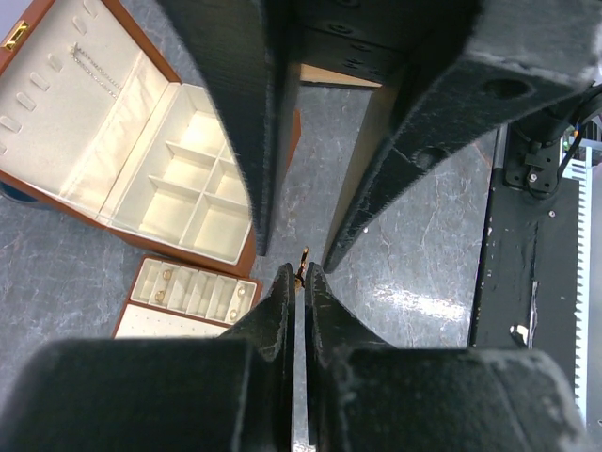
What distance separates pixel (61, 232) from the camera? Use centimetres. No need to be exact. about 50 centimetres
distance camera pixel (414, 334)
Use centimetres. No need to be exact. about 44 centimetres
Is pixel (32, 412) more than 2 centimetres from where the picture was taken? yes
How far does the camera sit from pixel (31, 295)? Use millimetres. about 474 millimetres
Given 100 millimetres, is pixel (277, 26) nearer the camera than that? yes
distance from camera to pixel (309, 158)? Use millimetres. about 531 millimetres
